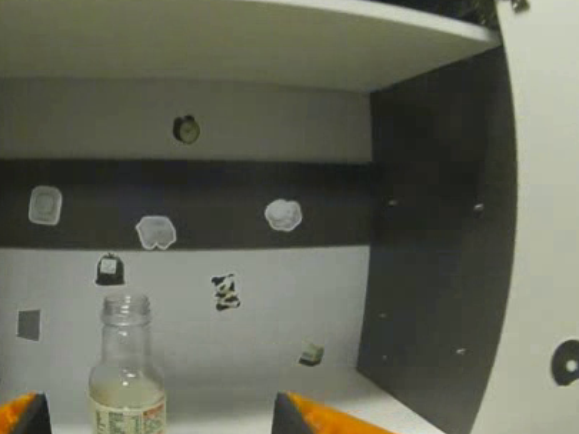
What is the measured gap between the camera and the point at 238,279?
52.7cm

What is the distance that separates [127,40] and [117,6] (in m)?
0.08

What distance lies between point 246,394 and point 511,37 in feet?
1.68

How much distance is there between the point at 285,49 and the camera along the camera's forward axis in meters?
0.40

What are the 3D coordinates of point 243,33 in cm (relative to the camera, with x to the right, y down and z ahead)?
(-3.1, -17.4, 35.4)

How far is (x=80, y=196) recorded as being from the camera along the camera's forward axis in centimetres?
46.3

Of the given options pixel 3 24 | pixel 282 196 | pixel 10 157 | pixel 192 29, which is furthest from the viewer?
pixel 282 196

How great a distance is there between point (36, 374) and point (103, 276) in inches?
6.58

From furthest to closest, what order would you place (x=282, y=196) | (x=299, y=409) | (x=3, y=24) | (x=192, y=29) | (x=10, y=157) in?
(x=282, y=196), (x=10, y=157), (x=192, y=29), (x=3, y=24), (x=299, y=409)

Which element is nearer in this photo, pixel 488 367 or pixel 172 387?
pixel 488 367

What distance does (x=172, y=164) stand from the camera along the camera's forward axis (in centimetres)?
49.7

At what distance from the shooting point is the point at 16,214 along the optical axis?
1.439ft

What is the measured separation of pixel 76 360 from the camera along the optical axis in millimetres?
468

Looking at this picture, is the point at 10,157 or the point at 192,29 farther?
the point at 10,157

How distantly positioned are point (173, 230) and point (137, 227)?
4.1 centimetres

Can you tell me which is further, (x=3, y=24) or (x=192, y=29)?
(x=192, y=29)

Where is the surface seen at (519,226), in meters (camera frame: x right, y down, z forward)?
(0.189, 0.010, 0.337)

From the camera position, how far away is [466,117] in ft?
1.34

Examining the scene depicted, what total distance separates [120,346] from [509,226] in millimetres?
323

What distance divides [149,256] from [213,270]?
7.7cm

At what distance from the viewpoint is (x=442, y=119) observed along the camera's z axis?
0.45m

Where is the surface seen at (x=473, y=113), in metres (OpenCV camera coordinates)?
(0.179, -0.105, 0.397)

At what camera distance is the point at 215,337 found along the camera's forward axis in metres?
0.52
